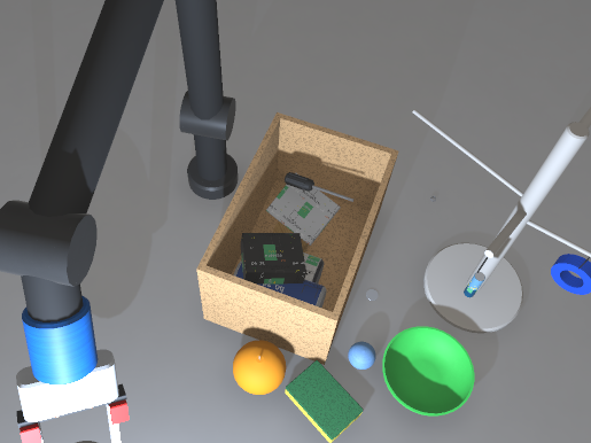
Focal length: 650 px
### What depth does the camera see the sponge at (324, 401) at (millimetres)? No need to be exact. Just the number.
930

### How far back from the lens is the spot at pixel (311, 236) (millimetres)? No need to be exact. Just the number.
1030

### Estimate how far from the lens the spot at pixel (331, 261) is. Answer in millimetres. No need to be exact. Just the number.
1076

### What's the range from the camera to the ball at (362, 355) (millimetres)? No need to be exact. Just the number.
955

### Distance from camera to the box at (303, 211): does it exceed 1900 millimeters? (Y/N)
N

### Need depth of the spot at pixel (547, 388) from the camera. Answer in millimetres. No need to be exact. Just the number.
989

